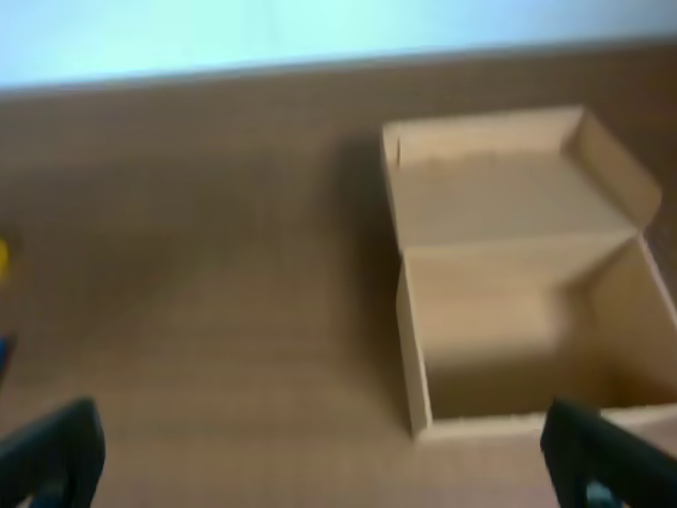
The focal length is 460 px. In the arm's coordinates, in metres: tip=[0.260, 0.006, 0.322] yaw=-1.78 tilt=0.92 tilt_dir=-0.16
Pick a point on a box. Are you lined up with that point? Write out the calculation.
Box: at (521, 305)
Going straight down, the gripper lands at: (355, 477)
Offset right in the image ≈ 0.167 m
Offset up in the image ≈ 0.153 m
Image right, in the arm's axes = (cos(yaw), sin(yaw)) = (cos(-1.78), sin(-1.78)) = (-0.208, -0.978)
Image up, in the arm's axes = (-sin(yaw), cos(yaw)) = (0.978, -0.208)
Move = offset right * image right + offset up * image up = 0.167 * (-0.208, -0.978) + 0.153 * (0.978, -0.208) = (0.115, -0.195) m
New position = tip + move = (0.260, 0.006) + (0.115, -0.195) = (0.375, -0.189) m
Distance to move = sqrt(0.115^2 + (-0.195)^2) = 0.226 m
Lined up (within 0.02 m)? 0.226 >= 0.02, so no
